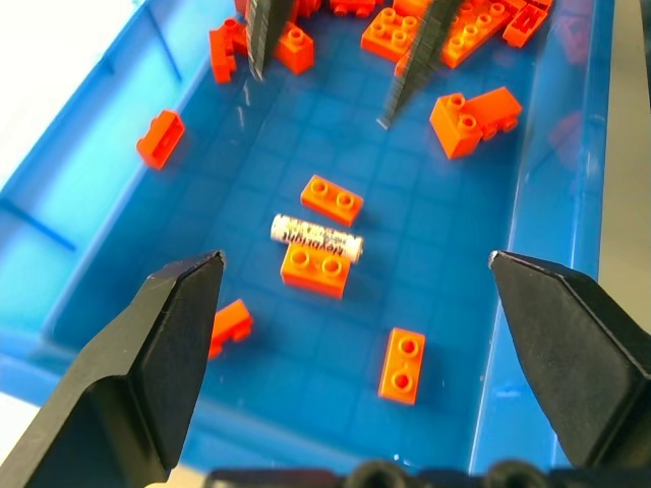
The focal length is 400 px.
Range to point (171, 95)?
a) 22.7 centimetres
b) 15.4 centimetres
a)
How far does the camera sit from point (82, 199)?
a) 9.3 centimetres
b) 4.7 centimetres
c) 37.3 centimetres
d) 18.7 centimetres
d)
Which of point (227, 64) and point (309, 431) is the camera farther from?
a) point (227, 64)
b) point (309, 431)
a)
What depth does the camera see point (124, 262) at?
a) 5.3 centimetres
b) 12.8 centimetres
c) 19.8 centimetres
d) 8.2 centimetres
c)
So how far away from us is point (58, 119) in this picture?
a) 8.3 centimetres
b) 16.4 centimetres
b)
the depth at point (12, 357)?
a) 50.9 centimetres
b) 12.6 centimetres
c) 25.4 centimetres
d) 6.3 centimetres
b)
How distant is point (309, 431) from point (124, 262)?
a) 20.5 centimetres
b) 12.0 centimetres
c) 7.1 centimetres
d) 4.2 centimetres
b)
